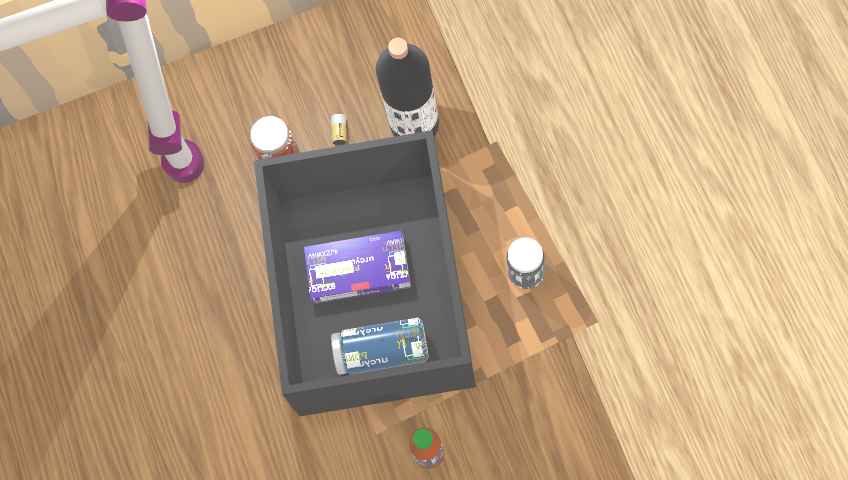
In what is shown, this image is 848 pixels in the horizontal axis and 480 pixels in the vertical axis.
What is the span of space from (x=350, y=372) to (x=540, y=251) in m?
0.372

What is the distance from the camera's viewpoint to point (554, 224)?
3.476 metres

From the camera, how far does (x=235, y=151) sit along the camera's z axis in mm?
2619

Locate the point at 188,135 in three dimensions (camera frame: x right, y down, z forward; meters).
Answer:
(-0.424, -0.188, 2.636)

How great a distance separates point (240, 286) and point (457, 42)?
131.4cm

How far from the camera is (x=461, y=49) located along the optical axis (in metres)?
3.642

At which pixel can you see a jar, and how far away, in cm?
[525,263], 240.0 cm

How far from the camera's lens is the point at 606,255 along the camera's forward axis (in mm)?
3441

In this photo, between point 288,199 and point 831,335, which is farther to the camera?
point 831,335

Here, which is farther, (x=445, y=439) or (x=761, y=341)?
(x=761, y=341)

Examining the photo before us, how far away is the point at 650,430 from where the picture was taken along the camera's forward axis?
330.1cm

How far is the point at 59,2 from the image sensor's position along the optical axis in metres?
2.032

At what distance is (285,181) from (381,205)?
0.178 meters

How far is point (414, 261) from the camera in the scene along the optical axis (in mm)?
2523

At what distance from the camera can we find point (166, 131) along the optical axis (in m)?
2.428

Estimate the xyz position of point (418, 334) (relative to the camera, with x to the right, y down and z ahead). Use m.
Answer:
(-0.009, 0.155, 2.403)

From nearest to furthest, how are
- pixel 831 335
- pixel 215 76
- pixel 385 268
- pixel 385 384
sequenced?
pixel 385 384 → pixel 385 268 → pixel 215 76 → pixel 831 335

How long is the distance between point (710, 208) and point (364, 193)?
3.878 ft
